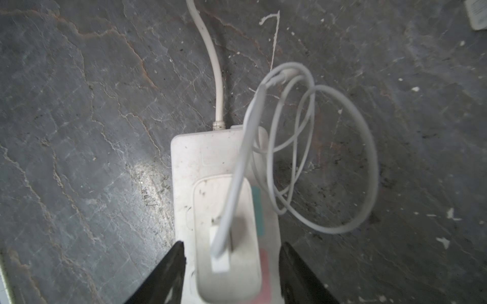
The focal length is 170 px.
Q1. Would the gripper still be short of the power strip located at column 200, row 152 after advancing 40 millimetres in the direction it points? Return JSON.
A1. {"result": true}

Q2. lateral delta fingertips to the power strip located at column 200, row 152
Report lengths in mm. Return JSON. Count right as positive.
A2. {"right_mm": -24}

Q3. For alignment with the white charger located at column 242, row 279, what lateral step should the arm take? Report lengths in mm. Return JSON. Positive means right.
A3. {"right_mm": 5}

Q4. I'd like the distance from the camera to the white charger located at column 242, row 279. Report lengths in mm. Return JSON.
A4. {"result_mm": 67}

